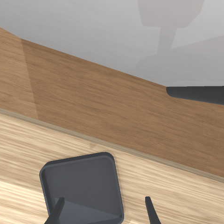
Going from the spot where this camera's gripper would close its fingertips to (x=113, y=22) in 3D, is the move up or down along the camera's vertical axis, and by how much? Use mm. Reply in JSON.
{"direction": "up", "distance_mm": 209}

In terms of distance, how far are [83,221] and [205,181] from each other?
174mm

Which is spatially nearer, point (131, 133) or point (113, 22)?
point (113, 22)

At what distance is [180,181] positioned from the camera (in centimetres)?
26.5

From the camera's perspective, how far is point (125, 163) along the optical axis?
261 mm

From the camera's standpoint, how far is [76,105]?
104.4cm

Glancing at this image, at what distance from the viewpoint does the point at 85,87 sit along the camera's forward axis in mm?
1032

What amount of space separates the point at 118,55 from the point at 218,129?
0.79 metres

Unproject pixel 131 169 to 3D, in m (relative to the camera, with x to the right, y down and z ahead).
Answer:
(0.026, 0.077, 0.262)

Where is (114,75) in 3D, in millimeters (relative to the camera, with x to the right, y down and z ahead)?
(11, -190, 1025)

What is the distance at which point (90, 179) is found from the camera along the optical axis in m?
0.26

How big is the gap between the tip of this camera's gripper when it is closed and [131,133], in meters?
0.91

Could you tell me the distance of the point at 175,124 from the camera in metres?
1.06

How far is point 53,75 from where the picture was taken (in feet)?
3.36

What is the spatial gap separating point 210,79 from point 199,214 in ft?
1.07

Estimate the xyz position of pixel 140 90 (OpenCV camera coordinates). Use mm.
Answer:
(148, -116, 1036)

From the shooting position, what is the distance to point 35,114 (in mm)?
1048

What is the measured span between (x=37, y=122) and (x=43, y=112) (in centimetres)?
82.1

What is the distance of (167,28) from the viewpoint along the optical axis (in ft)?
0.83

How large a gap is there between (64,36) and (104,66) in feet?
1.57

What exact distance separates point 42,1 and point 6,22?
409mm
